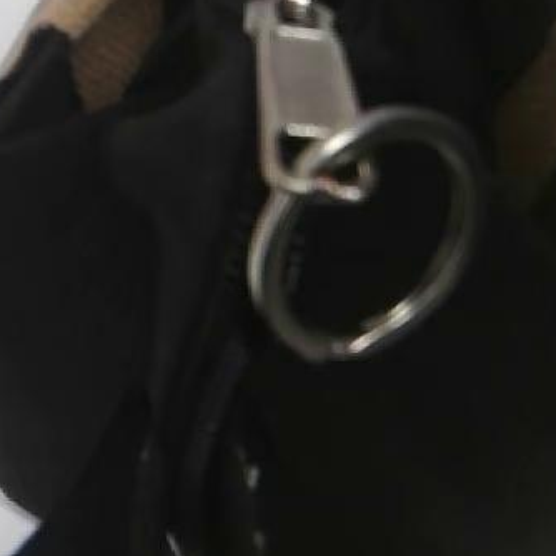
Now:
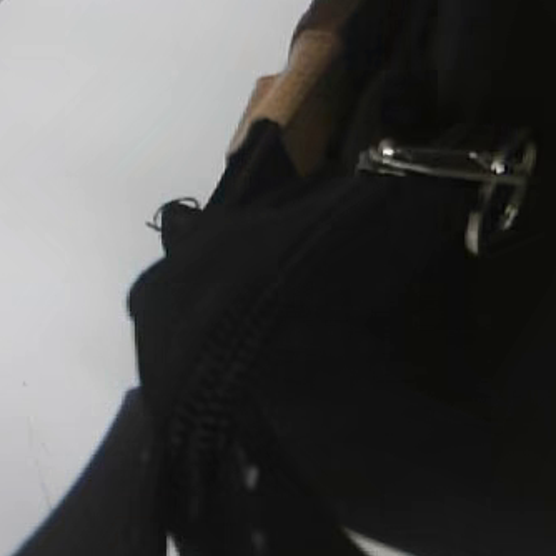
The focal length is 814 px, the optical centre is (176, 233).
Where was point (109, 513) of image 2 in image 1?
on the gripper
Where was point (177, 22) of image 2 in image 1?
out of view
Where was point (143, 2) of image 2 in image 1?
out of view
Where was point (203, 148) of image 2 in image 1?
out of view
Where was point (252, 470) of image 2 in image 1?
on the gripper
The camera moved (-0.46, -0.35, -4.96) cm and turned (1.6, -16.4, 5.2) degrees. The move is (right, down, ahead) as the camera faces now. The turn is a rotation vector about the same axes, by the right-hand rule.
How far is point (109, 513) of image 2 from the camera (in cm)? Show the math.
Same point in image 1: it moves with the camera, so can't triangulate
Depth by eye ≈ 8.4 cm
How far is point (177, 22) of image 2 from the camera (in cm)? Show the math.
Same point in image 1: out of view, so can't triangulate
Depth by eye ≈ 47.8 cm
